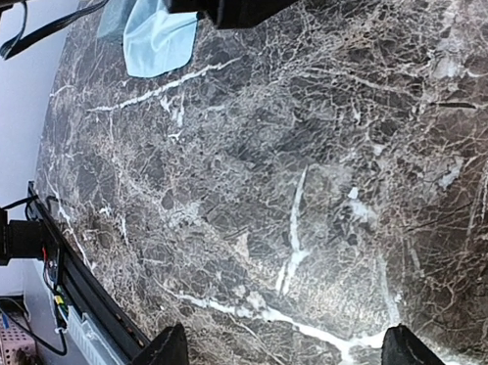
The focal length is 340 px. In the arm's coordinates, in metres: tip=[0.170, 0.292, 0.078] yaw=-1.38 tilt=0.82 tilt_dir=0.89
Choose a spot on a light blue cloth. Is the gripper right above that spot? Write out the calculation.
Light blue cloth: at (159, 37)
Where the gripper would land: (368, 299)
Error right in the picture ≈ -0.176 m
Error up in the picture ≈ 0.199 m
Picture right, in the arm's axes = (cos(yaw), sin(yaw)) = (cos(-1.38), sin(-1.38)) = (0.190, -0.982)
Picture up, in the arm's axes = (-sin(yaw), cos(yaw)) = (0.982, 0.190)
Move = error right * picture right + error up * picture up = -0.176 * (0.190, -0.982) + 0.199 * (0.982, 0.190) = (0.162, 0.211) m
Goal = tip + move = (0.170, 0.292) + (0.162, 0.211) = (0.332, 0.503) m
Distance to move = sqrt(0.162^2 + 0.211^2) = 0.266 m
Lined up (within 0.02 m)? 0.266 >= 0.02, so no
